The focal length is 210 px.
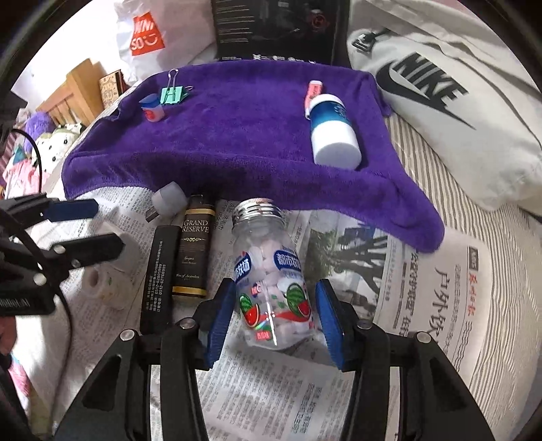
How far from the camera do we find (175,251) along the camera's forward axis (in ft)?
0.416

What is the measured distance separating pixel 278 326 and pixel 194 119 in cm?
22.5

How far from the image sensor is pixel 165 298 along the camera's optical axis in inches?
4.43

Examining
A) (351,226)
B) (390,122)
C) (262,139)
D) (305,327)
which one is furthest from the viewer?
(390,122)

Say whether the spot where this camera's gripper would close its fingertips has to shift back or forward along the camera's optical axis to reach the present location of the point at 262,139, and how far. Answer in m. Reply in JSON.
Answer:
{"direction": "forward", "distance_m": 0.050}

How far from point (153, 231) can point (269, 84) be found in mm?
233

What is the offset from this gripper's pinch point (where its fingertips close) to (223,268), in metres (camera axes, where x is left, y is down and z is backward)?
(0.036, -0.012, -0.003)

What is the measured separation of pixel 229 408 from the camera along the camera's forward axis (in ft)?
0.291

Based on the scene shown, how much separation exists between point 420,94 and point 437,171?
0.090m

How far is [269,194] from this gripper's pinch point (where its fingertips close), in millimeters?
62

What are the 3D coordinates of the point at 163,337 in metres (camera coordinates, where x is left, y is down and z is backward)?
(0.043, 0.040, -0.063)

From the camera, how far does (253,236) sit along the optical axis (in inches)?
4.38

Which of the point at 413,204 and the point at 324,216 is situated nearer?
the point at 413,204

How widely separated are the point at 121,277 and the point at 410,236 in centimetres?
20.7

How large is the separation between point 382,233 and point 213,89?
0.278 meters

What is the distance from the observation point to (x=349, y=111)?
19.7 cm

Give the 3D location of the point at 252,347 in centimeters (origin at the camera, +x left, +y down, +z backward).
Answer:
(1.4, 6.9, -11.0)

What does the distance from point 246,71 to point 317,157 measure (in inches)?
7.95

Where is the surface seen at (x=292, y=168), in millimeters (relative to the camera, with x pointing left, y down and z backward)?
(-10, -38, -121)

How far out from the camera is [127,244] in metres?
0.119

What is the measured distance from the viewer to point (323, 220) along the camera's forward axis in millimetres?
145

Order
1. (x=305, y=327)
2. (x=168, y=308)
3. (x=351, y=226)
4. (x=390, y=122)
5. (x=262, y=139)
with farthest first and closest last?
(x=390, y=122) > (x=262, y=139) > (x=351, y=226) > (x=168, y=308) > (x=305, y=327)

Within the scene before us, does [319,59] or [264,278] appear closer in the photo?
[264,278]

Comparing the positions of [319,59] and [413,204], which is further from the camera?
[319,59]

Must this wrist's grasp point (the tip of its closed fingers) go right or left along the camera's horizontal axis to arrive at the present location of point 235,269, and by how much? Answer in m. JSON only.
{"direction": "left", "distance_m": 0.023}

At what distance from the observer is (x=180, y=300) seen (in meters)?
0.117

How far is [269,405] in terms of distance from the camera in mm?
91
